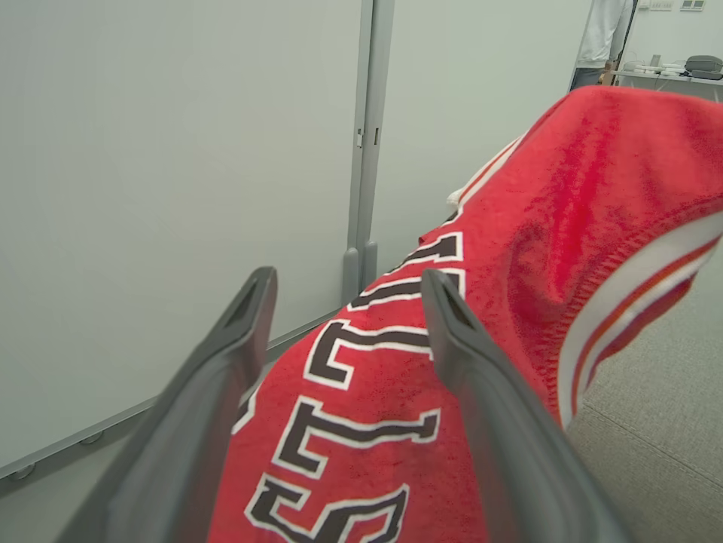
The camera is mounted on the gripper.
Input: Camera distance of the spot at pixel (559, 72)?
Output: Roughly 121.0 centimetres.
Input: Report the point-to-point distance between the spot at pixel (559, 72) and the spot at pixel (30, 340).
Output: Roughly 153.4 centimetres.
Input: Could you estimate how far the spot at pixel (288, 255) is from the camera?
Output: Roughly 72.3 centimetres.
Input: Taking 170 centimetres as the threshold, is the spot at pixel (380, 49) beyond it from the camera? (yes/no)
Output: No.
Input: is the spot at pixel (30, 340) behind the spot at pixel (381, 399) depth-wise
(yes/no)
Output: Yes.
